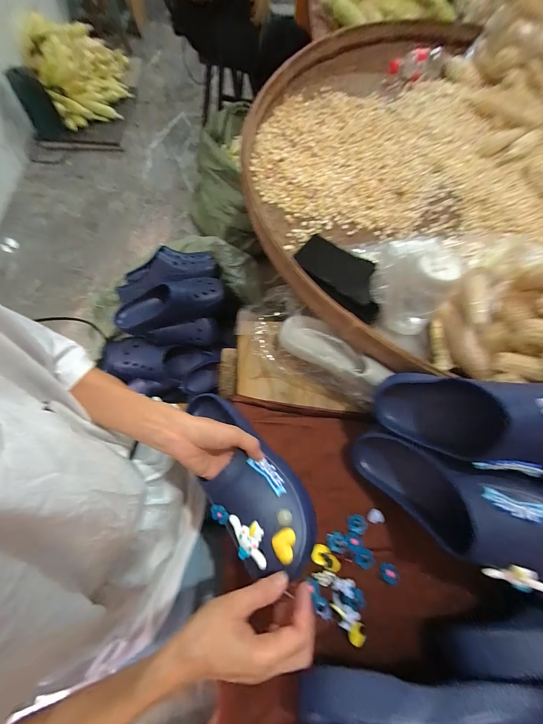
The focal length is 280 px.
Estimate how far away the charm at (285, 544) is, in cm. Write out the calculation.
Endpoints: (287, 527), (283, 565)
True span ≈ 4.5 cm
Span in the image = √((287 - 283)² + (565 - 527)²) = 38 px
Depth = focal length · true span / span in the image = 280 · 4.5 / 38 = 33.2 cm
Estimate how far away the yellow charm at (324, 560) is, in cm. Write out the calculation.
Endpoints: (314, 546), (337, 573)
True span ≈ 5.0 cm
Span in the image = √((337 - 314)² + (573 - 546)²) = 35 px
Depth = focal length · true span / span in the image = 280 · 5.0 / 35 = 40.0 cm
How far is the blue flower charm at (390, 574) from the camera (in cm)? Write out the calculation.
Endpoints: (389, 563), (389, 585)
True span ≈ 3.1 cm
Span in the image = 585 - 563 = 22 px
Depth = focal length · true span / span in the image = 280 · 3.1 / 22 = 39.5 cm
